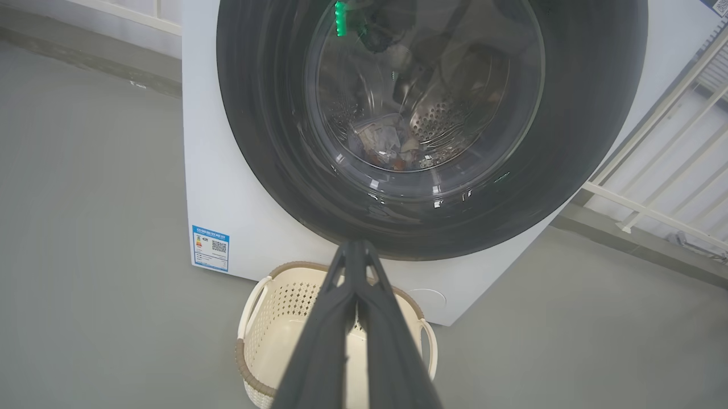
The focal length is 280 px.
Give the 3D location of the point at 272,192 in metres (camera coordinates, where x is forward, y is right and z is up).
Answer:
(0.387, -0.127, 0.007)

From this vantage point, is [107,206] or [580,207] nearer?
[107,206]

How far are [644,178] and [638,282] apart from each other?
1.554ft

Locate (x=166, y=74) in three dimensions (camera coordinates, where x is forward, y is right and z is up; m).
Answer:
(0.949, -0.688, 0.433)

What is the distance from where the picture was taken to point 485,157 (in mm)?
383

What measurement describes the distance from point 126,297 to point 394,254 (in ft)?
1.544

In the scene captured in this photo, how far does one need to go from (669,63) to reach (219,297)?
2.483 feet

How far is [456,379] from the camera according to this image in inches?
21.51

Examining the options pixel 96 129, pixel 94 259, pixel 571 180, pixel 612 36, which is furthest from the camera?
pixel 96 129

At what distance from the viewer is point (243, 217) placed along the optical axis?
462mm

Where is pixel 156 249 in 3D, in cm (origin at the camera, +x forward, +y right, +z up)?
(56.2, -42.5, -10.7)

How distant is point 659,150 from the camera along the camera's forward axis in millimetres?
1137

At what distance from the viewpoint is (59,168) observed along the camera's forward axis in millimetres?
626

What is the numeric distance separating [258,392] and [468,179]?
384 millimetres

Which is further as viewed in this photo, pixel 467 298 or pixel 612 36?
pixel 467 298

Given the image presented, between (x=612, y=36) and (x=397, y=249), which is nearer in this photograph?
(x=612, y=36)

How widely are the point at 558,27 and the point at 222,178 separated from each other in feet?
1.506

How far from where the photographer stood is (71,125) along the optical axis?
0.747 m

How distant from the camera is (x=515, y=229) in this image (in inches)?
15.28

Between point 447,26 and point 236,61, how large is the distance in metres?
0.238

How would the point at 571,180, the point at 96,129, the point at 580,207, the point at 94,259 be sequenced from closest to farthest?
1. the point at 571,180
2. the point at 94,259
3. the point at 96,129
4. the point at 580,207

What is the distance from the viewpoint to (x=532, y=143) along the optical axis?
34.0 cm

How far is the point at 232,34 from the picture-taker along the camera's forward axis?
28.1 centimetres
